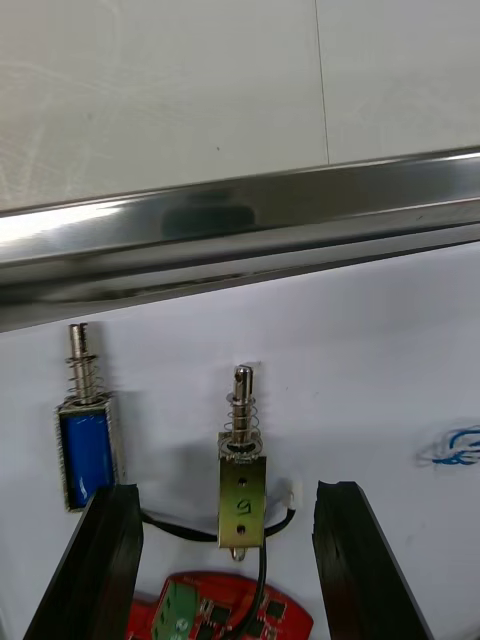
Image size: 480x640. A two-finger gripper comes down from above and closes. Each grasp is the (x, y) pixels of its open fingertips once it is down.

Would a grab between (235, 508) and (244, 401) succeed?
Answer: No

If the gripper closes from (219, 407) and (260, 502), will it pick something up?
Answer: No

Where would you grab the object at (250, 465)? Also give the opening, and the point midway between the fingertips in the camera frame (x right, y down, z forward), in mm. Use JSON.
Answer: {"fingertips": [[182, 458], [297, 453]], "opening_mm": 36, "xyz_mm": [3, 45, 122]}

